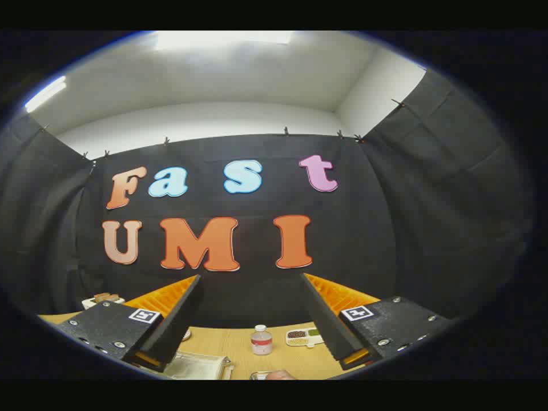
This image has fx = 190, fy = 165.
[request] Point 263,216 vs point 248,350: is the first one nearer the camera?
A. No
B. Yes
[reply] A.
[request] closer one? the light wooden tabletop at 233,347 / the red label at 261,340
A. the light wooden tabletop
B. the red label
[reply] B.
[request] Give me the range from the camera to point 305,196.
A. 85.3 centimeters
B. 18.0 centimeters
C. 50.8 centimeters
D. 30.3 centimeters
[reply] A.
[request] Next: depth of point 210,176 minus depth of point 168,230.
A. 7.7 centimeters
B. 12.9 centimeters
C. 21.4 centimeters
[reply] B.
[request] What's the z-distance of point 301,236 from the camera?
A. 152.4 centimeters
B. 77.5 centimeters
C. 108.7 centimeters
D. 55.2 centimeters
[reply] B.
[request] depth of point 159,149
A. 44.3 centimeters
B. 87.7 centimeters
[reply] B.
